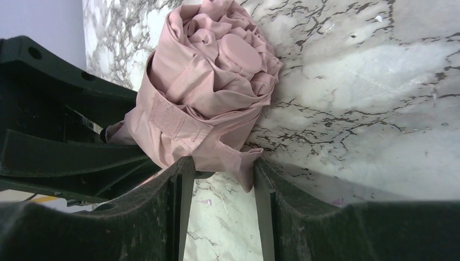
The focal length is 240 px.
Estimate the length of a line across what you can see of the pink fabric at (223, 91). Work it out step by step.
True size: about 6.7 cm
Opposite edges: (145, 68), (268, 104)
Apparent size = sqrt((268 - 145)^2 + (104 - 68)^2) = 128 px
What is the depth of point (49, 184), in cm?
13.7
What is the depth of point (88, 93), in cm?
16.4
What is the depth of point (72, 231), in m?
0.043
